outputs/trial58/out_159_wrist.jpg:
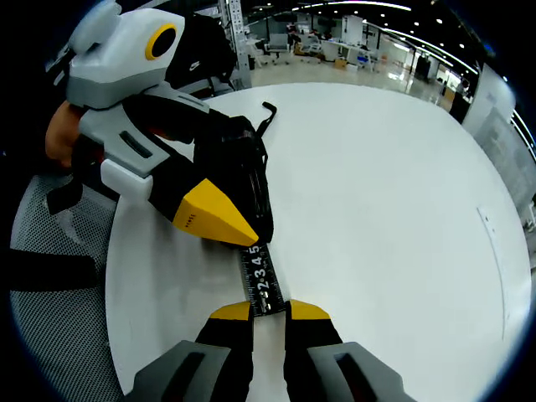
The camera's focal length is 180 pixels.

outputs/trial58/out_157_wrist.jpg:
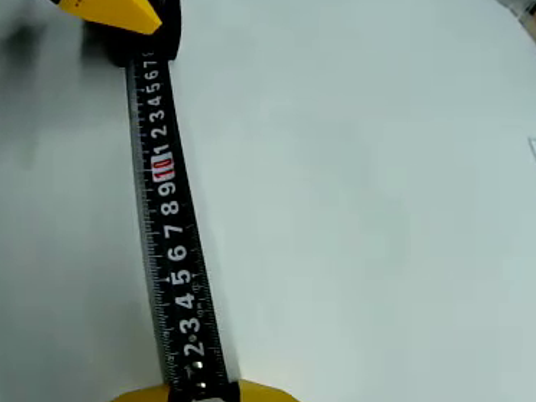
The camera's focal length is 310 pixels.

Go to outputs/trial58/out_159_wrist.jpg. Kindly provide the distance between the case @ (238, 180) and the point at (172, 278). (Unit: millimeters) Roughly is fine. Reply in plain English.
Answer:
114 millimetres or so.
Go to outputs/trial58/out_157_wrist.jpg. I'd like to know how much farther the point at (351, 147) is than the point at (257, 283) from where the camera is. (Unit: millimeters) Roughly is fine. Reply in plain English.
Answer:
Around 36 millimetres deeper.
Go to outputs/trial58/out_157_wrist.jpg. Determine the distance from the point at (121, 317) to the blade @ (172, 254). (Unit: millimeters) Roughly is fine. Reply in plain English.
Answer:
Around 39 millimetres, point to point.
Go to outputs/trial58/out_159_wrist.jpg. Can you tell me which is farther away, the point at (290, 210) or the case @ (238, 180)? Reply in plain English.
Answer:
That's the point at (290, 210).
